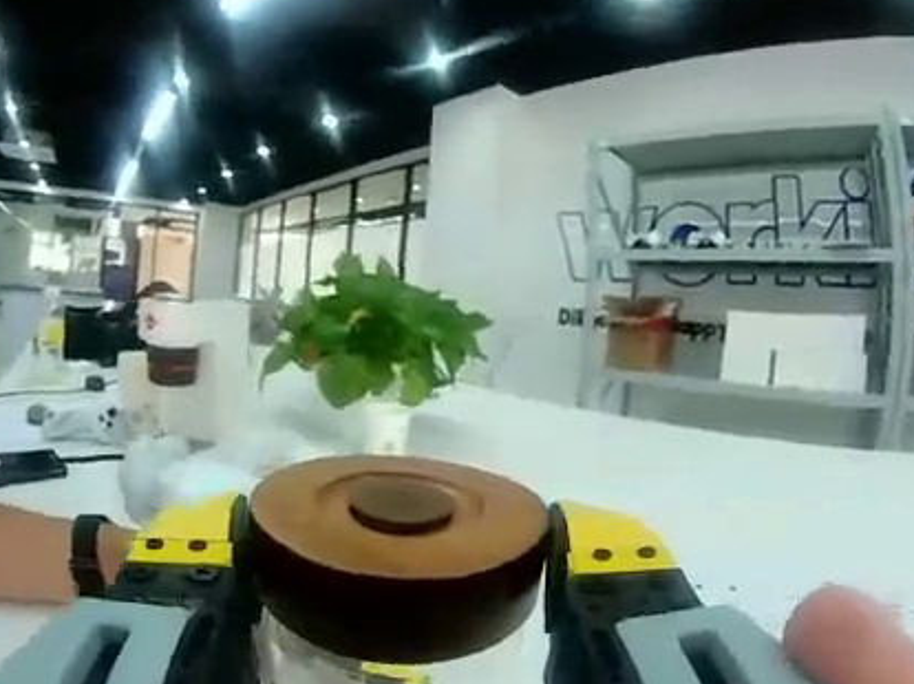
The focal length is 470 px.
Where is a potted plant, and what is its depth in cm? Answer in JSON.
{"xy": [380, 343], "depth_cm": 70.4}
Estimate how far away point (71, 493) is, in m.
0.354
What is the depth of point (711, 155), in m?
1.990
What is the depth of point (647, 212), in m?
2.451
